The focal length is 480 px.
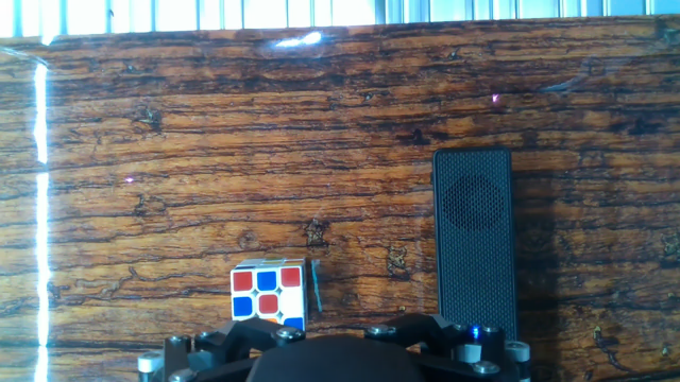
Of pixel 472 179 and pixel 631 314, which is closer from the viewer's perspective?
pixel 472 179

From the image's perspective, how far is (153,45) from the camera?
427 millimetres

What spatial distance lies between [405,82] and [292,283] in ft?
0.67

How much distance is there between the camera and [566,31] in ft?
1.42

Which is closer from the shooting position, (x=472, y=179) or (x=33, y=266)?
(x=472, y=179)

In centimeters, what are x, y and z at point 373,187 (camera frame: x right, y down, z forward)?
(2.7, 0.1, 43.0)

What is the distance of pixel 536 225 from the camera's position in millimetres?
432

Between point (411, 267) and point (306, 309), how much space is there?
0.336 ft

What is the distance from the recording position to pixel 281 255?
428 mm

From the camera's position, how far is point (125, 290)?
0.42m

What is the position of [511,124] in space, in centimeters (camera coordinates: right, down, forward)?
(15.1, -5.6, 43.2)

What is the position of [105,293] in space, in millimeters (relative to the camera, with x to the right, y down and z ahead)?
(-209, 94, 424)

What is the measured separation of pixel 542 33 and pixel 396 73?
0.14 metres

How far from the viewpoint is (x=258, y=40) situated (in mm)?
428

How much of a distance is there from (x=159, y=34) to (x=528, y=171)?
350 mm

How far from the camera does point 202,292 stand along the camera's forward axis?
1.398 ft

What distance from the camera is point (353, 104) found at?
0.43 metres

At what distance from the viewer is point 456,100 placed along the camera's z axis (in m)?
0.43

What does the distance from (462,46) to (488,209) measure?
0.16 metres

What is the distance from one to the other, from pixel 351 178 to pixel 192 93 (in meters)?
0.16
